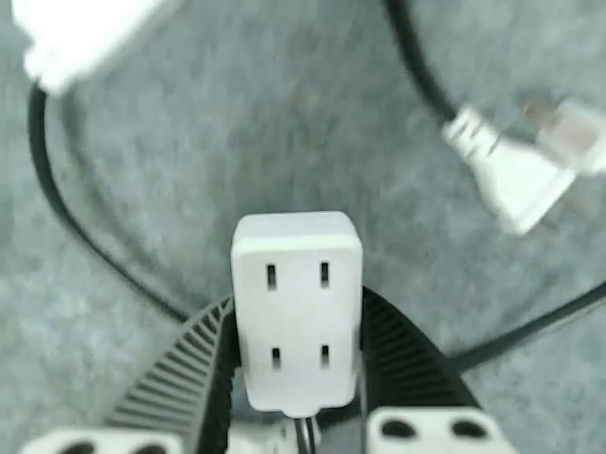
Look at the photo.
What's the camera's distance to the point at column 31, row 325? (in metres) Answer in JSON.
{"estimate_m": 0.127}
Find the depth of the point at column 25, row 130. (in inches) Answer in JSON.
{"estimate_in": 4.7}
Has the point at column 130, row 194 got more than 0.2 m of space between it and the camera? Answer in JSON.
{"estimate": false}
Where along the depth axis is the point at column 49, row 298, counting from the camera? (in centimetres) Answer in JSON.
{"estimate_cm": 12.6}
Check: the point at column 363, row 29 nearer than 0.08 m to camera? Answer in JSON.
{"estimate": false}
